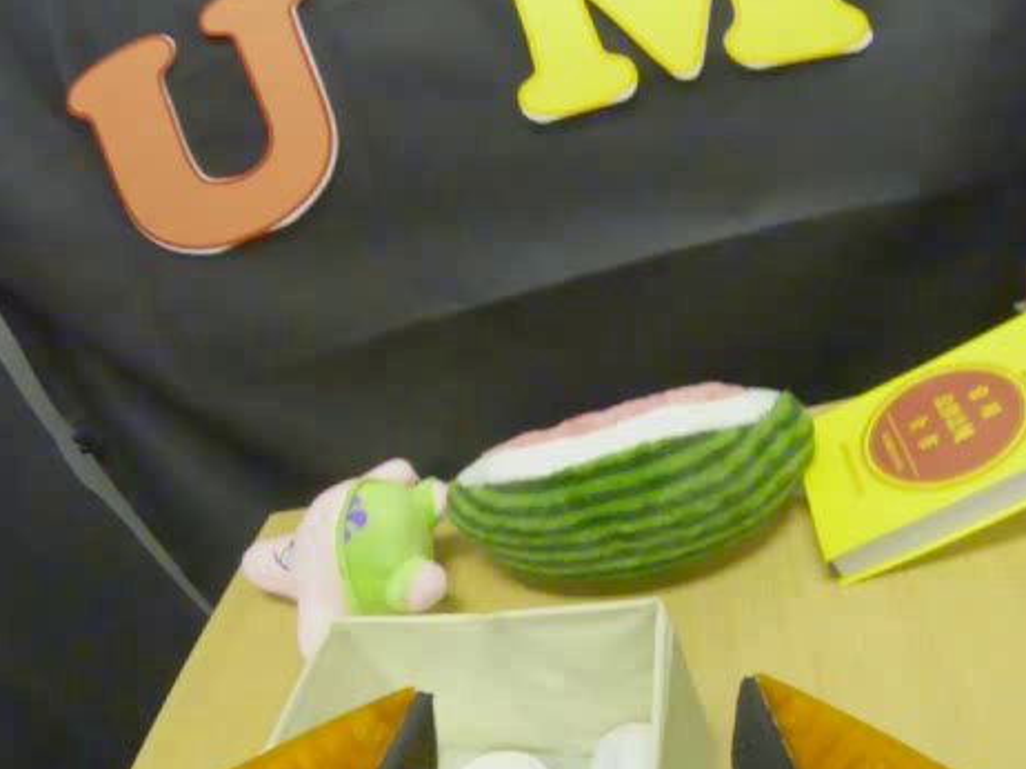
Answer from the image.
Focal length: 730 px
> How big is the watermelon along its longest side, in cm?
28.2 cm
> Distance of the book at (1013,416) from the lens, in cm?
47.9 cm
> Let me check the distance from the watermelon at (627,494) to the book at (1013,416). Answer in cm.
29.8 cm
